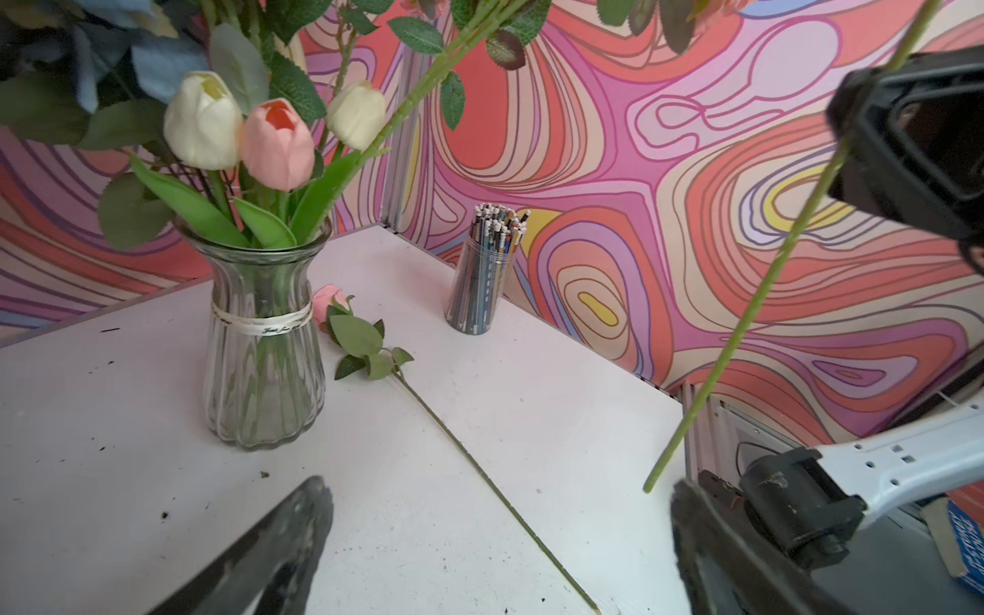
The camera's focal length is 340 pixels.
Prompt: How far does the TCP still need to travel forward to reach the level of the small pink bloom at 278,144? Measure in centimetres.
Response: 11.9 centimetres

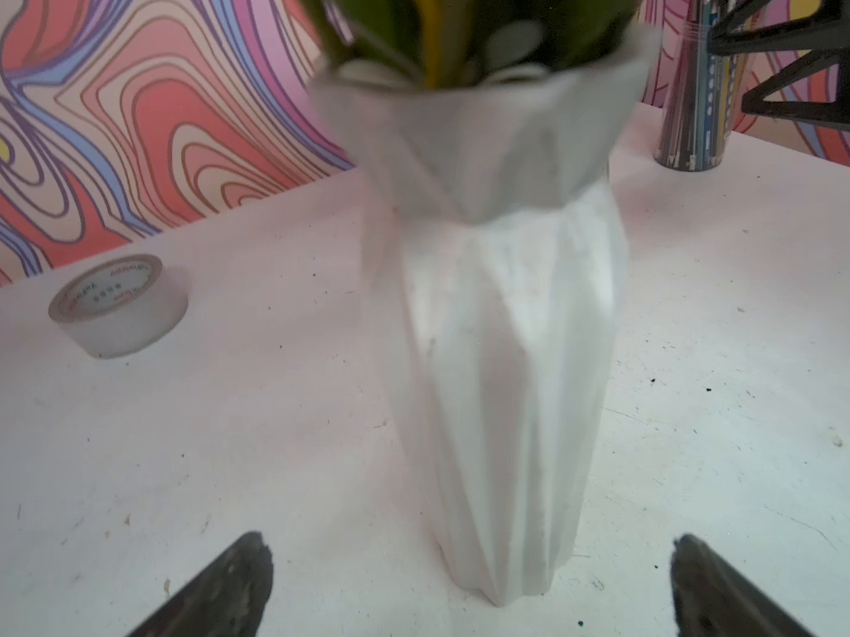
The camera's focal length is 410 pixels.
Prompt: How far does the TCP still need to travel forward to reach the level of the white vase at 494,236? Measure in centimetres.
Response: 2.0 centimetres

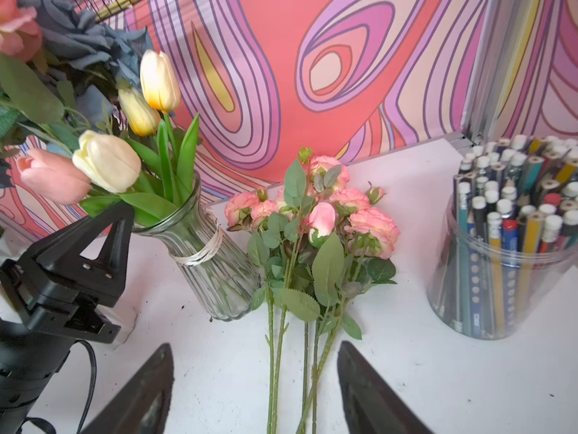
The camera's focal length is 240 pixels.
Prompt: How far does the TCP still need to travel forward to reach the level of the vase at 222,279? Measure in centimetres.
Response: 20.4 centimetres

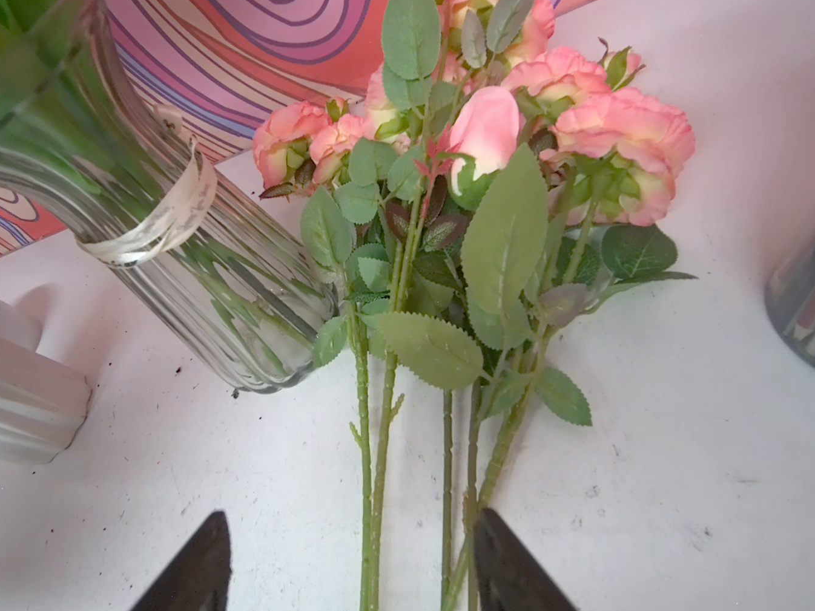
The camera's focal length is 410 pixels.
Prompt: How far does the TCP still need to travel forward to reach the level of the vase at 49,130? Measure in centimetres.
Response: 8.9 centimetres

